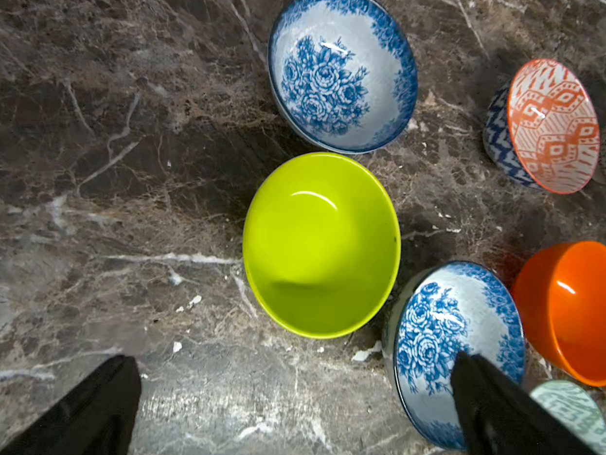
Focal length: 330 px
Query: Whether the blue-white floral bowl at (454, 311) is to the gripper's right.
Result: yes
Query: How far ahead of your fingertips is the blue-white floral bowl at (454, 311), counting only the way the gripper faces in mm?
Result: The blue-white floral bowl at (454, 311): 144 millimetres.
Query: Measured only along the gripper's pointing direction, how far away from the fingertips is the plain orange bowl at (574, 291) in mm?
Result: Something like 179 millimetres.
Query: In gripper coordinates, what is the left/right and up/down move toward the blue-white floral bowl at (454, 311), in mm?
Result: Shift 138 millimetres to the right and 132 millimetres down.
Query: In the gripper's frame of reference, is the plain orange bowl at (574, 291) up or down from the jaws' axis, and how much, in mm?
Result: The up/down move of the end effector in its own frame that lines it up with the plain orange bowl at (574, 291) is 144 millimetres down.
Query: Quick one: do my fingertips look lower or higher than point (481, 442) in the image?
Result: In the image, the fingertips appear higher than point (481, 442).
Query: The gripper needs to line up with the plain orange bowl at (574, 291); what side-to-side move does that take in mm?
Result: Approximately 274 millimetres to the right.
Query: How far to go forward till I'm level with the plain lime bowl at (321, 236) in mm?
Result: The plain lime bowl at (321, 236): 151 millimetres.
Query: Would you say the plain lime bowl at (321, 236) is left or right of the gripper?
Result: Hmm, right.
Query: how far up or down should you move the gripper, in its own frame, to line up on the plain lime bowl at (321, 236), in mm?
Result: The up/down move of the end effector in its own frame that lines it up with the plain lime bowl at (321, 236) is 63 millimetres down.
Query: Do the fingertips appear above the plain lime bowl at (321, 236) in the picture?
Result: No.
